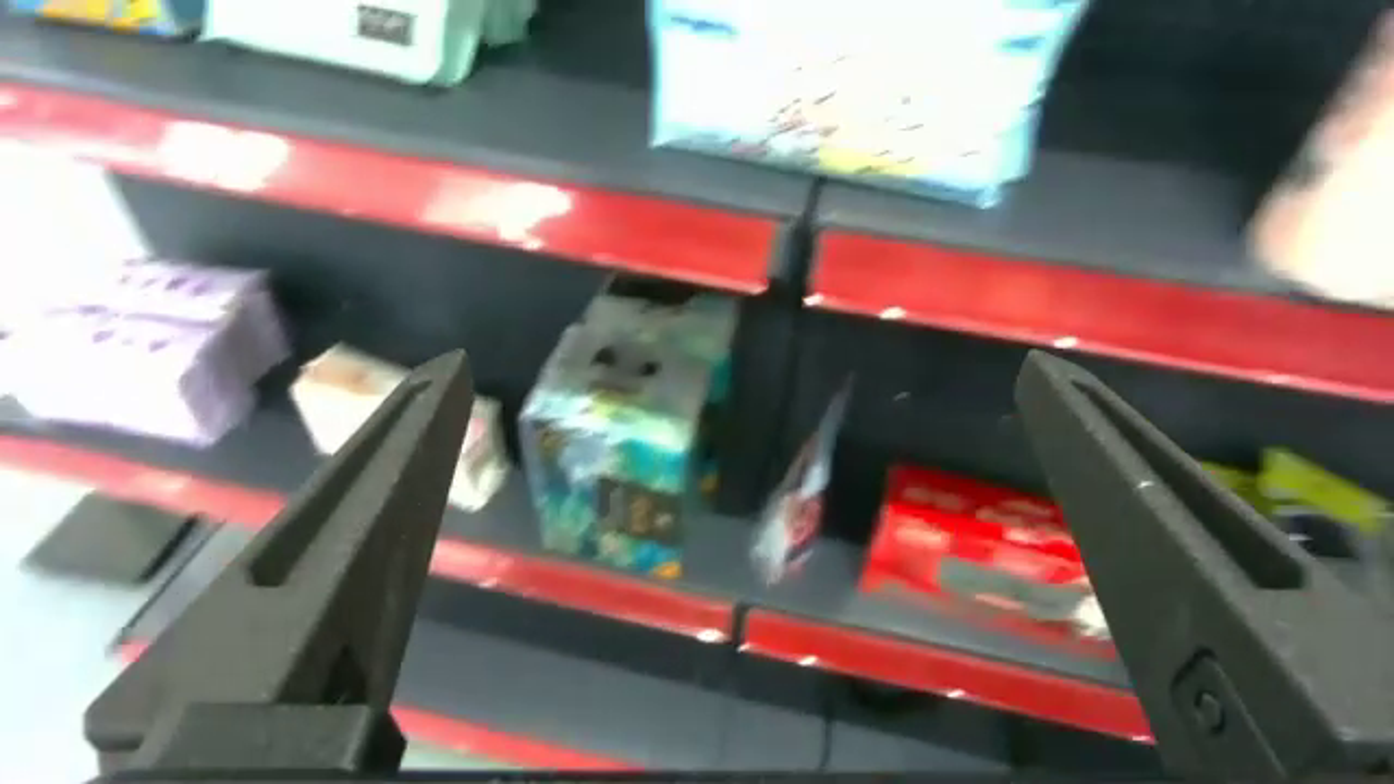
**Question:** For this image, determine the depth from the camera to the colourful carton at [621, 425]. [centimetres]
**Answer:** 55.2cm

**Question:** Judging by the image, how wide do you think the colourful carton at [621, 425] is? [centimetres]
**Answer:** 14.0cm

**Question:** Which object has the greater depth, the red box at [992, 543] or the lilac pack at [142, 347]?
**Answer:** the lilac pack

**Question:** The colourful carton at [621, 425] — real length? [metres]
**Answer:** 0.253m

